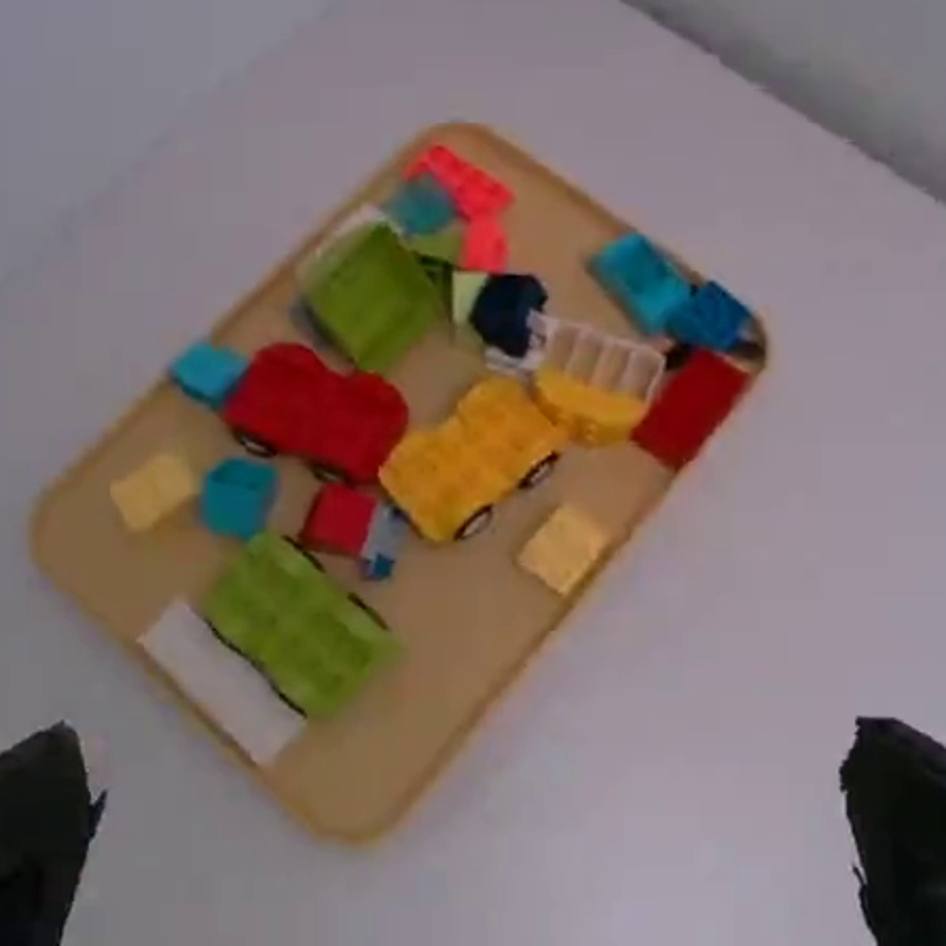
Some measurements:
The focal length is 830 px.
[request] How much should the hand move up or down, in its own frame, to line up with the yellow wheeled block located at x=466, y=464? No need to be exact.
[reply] down 0.12 m
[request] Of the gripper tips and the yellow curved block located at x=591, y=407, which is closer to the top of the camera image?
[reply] the yellow curved block located at x=591, y=407
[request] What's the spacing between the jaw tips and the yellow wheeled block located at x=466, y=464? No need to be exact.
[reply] 0.35 m
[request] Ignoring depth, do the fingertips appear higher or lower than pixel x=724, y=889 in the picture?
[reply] higher
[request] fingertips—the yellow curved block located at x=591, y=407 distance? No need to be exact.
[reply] 0.37 m
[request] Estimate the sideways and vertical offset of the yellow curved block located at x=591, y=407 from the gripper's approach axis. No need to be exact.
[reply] right 0.07 m, down 0.10 m
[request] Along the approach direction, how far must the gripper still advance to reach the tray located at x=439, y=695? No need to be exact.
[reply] 0.26 m
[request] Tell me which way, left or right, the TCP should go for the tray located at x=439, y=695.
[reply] left
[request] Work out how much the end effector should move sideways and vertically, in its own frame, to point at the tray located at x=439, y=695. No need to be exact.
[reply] left 0.02 m, down 0.22 m
